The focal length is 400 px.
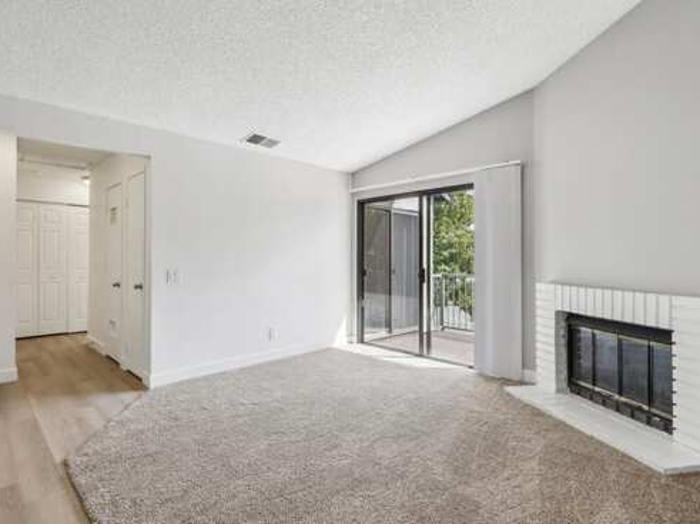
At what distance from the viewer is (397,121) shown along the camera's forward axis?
4060 mm

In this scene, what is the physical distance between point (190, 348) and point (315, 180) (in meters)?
2.56

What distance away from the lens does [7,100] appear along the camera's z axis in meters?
2.71

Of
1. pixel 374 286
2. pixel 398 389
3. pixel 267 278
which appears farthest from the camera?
pixel 374 286

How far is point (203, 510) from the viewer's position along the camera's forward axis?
1.87 meters

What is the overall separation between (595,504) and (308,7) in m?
3.03

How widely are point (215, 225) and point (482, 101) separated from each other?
2.94 metres

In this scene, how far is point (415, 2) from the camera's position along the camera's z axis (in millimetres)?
2392

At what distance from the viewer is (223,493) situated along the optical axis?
201 cm

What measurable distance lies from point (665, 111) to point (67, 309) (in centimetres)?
739

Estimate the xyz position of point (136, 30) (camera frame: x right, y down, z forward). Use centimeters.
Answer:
(-127, -137, 224)

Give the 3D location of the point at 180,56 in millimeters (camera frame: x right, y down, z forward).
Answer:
(-1134, -1374, 2547)

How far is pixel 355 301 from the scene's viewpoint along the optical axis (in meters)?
5.61

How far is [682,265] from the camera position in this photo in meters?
2.69

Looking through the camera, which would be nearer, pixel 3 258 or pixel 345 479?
pixel 345 479

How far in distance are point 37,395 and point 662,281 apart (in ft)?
16.2

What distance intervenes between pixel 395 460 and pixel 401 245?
124 inches

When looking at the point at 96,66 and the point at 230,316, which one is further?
the point at 230,316

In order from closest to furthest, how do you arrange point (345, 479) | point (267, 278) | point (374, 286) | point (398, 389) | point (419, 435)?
1. point (345, 479)
2. point (419, 435)
3. point (398, 389)
4. point (267, 278)
5. point (374, 286)

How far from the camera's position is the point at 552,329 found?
355 cm

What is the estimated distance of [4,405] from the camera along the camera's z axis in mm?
3107

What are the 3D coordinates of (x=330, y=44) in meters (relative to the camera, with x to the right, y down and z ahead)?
(-0.14, -1.48, 2.67)

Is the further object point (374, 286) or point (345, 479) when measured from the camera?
point (374, 286)
